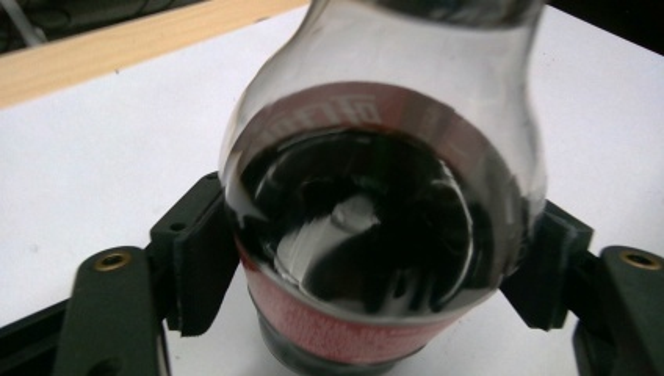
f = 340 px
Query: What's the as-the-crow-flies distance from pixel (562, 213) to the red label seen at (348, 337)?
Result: 5.6cm
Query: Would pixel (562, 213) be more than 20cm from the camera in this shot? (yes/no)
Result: no
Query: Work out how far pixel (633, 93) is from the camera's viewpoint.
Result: 27.8cm
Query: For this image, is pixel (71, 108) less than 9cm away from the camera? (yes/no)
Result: no
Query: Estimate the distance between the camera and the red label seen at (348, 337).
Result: 7.1cm
